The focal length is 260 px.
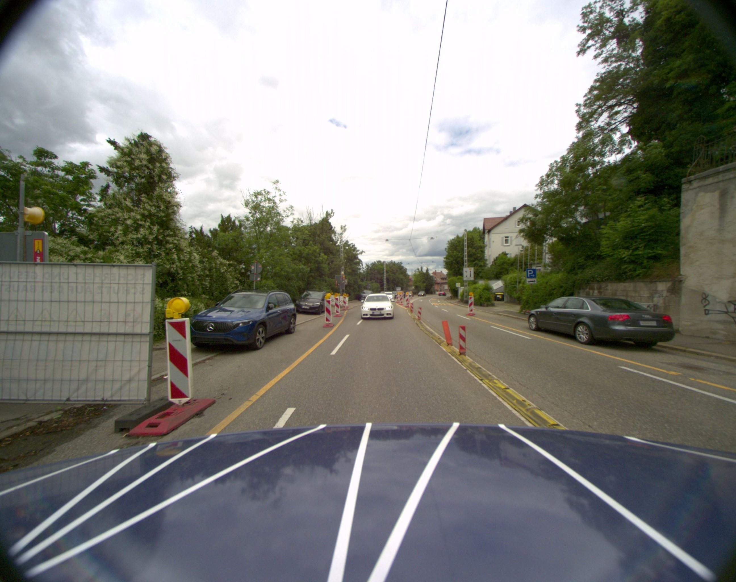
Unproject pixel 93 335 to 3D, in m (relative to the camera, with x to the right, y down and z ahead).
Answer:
(-3.49, 0.53, 3.27)

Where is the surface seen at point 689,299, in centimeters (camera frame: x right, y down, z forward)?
(976, 18, 787)

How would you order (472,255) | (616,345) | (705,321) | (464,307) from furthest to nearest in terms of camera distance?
1. (472,255)
2. (464,307)
3. (705,321)
4. (616,345)

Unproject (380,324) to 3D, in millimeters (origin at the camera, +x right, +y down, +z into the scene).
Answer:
(541, 1546, 13147)

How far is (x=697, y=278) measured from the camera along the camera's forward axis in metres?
7.66

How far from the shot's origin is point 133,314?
3.28 meters

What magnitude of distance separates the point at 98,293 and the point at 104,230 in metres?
10.6

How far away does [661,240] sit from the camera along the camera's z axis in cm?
890

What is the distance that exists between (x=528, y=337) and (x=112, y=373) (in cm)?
1070

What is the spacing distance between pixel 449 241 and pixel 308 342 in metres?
46.9

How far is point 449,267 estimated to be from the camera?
53.4 meters

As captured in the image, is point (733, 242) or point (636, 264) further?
point (636, 264)

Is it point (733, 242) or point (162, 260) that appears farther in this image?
point (162, 260)

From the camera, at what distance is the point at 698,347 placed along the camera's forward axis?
279 inches

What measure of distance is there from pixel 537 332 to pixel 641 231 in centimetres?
493

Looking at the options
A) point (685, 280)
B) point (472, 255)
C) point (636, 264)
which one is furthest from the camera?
point (472, 255)

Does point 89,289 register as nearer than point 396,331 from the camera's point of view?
Yes

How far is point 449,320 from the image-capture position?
46.4 feet

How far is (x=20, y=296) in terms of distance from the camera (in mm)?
3260

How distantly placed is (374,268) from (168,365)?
72842 millimetres

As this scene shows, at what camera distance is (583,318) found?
758cm

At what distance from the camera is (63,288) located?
3.25 metres

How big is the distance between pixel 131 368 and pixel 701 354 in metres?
11.8
